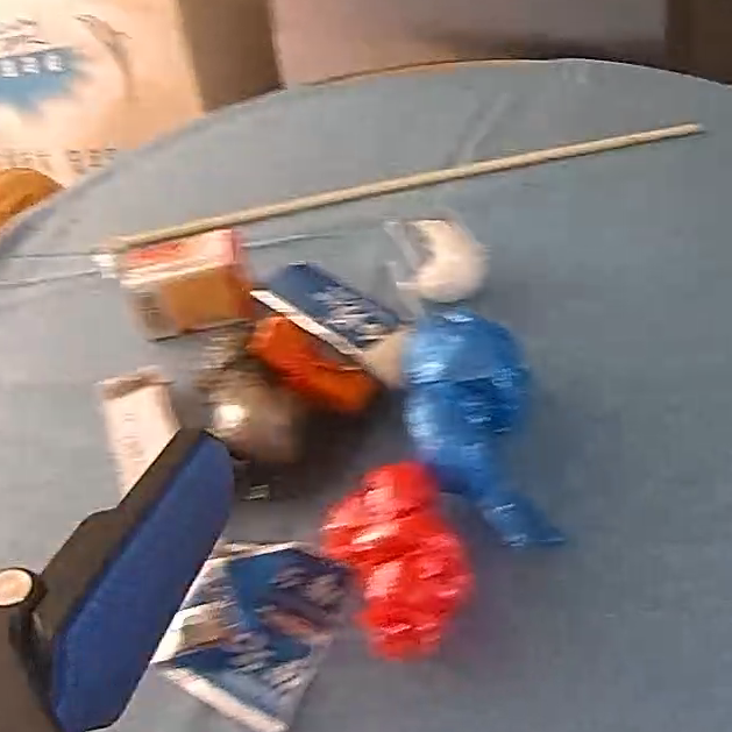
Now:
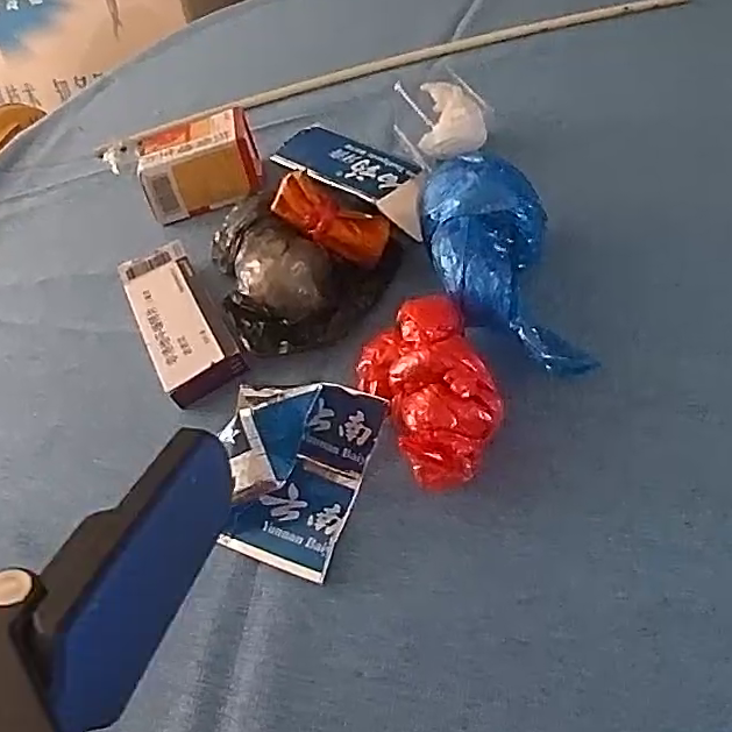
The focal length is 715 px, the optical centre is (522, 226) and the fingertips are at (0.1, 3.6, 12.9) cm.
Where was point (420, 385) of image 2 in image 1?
[386, 556]
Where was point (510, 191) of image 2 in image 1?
[493, 357]
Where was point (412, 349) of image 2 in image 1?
[381, 520]
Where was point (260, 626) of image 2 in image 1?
out of view
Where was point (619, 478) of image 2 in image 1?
[582, 659]
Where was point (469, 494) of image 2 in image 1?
[430, 667]
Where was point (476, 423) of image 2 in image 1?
[440, 599]
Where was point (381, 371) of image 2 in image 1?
[350, 537]
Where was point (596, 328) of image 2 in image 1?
[572, 499]
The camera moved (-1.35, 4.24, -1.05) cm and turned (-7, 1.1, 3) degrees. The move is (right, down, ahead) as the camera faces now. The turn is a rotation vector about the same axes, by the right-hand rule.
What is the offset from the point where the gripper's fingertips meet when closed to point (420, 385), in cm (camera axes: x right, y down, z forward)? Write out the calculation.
In image 1: (386, 556)
Lens distortion: too large to triangulate
Depth ≈ 31.2 cm
Right of the camera ≈ -4.5 cm
Down from the camera ≈ 7.1 cm
Offset = (right, down, depth) - fingertips = (-4.5, 7.1, 31.2) - (0.1, 3.6, 12.9) = (-4.6, 3.5, 18.3) cm
Would the fingertips close on that exact spot? no
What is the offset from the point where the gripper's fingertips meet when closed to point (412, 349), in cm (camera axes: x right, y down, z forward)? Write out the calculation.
In image 1: (381, 520)
Lens distortion: too large to triangulate
Depth ≈ 32.1 cm
Right of the camera = (x - centre x) × depth / focal length = (412 - 522) × 32.1 / 715 = -4.9 cm
Down from the camera = (y - centre y) × depth / focal length = (349 - 226) × 32.1 / 715 = 5.5 cm
Offset = (right, down, depth) - fingertips = (-4.9, 5.5, 32.1) - (0.1, 3.6, 12.9) = (-5.0, 1.9, 19.2) cm
Would the fingertips close on that exact spot? no
